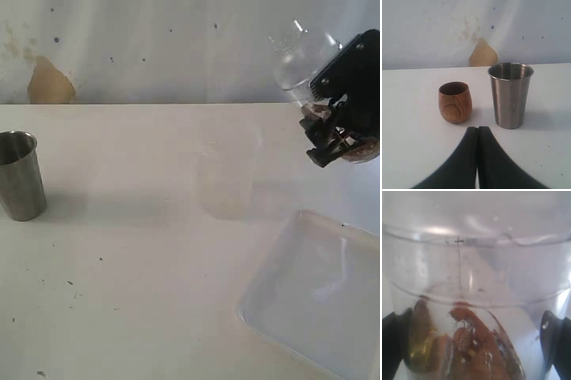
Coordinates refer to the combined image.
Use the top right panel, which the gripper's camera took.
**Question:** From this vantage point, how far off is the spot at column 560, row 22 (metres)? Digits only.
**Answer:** 0.643

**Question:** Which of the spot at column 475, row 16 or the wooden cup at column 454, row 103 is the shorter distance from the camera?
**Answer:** wooden cup at column 454, row 103

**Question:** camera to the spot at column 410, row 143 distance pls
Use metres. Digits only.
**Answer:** 0.374

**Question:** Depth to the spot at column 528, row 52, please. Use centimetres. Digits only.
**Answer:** 69.5

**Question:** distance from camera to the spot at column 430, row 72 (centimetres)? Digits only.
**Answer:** 67.9

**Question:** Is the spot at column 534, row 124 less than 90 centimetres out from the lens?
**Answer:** Yes

